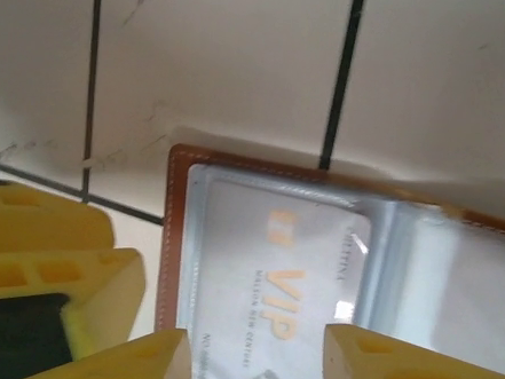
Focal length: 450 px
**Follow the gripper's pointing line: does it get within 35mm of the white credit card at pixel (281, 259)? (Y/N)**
Y

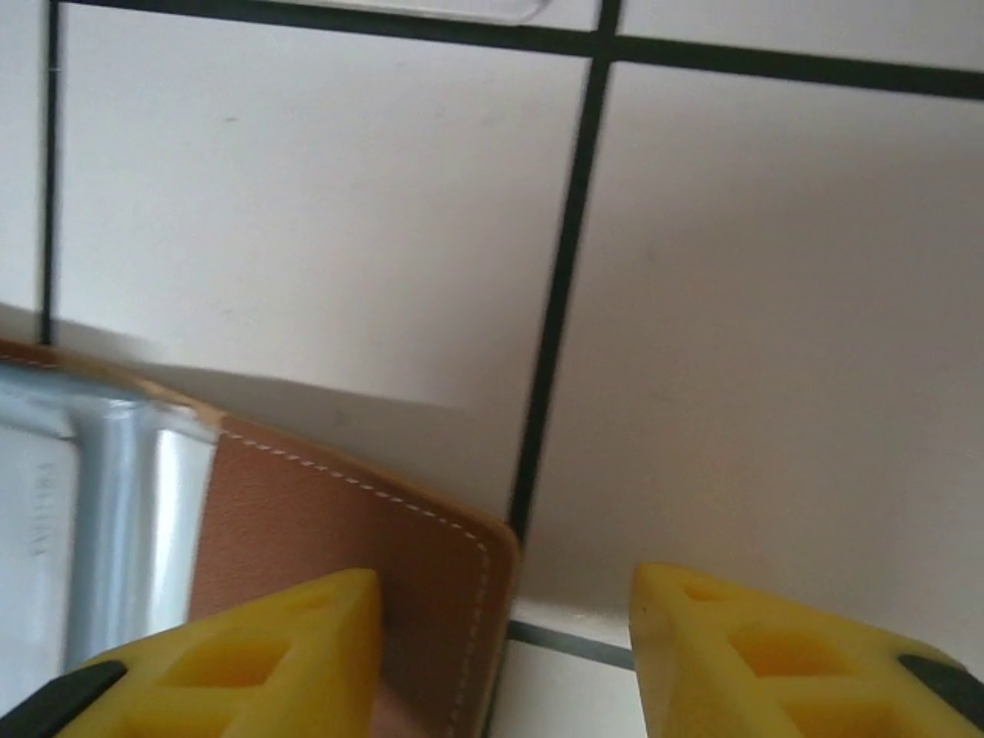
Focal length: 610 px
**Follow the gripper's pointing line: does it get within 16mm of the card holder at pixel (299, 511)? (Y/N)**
N

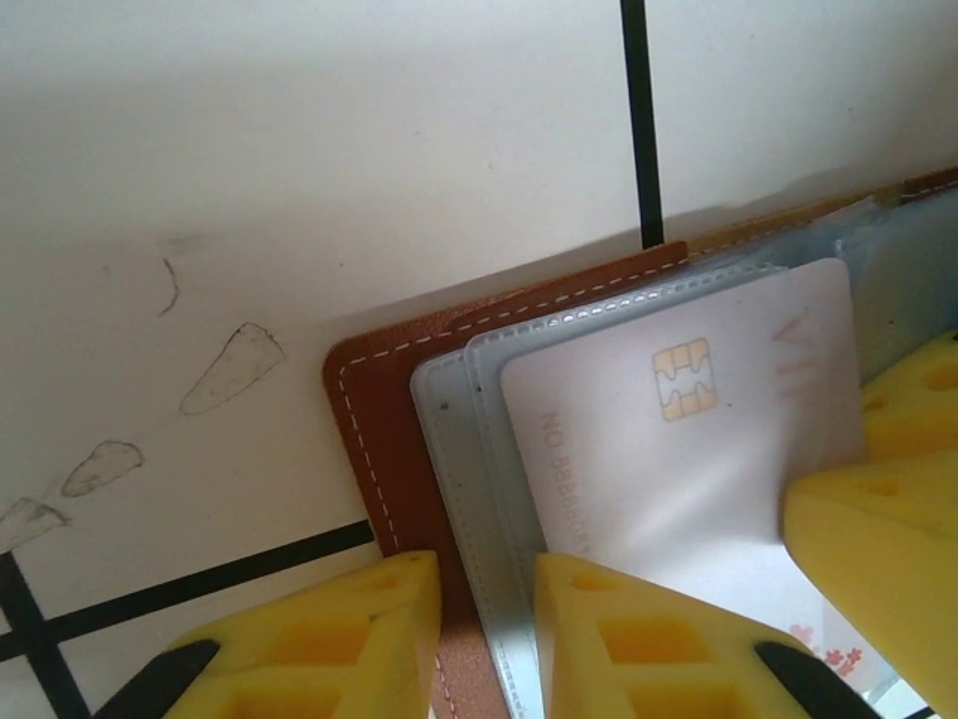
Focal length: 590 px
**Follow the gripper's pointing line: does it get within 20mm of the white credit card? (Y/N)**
N

